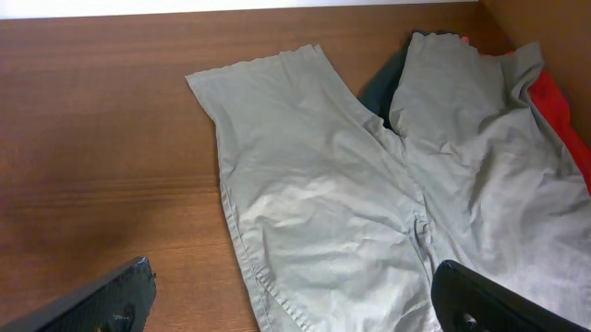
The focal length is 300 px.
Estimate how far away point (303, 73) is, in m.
0.537
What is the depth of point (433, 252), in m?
0.356
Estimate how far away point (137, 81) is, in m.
0.519
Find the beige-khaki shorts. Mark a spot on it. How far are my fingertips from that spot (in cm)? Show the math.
Where the fingertips would meet: pixel (292, 274), depth ≈ 9.5 cm
Beige-khaki shorts: pixel (370, 193), depth ≈ 39.5 cm
Forward = object depth - fingertip depth = 39.5 - 9.5 = 30.0 cm
Right of the fingertips ≈ 10.3 cm
Down from the fingertips ≈ 0.3 cm
Straight-line distance = √(forward² + right² + down²) = √(30.0² + 10.3² + 0.3²) = 31.7 cm
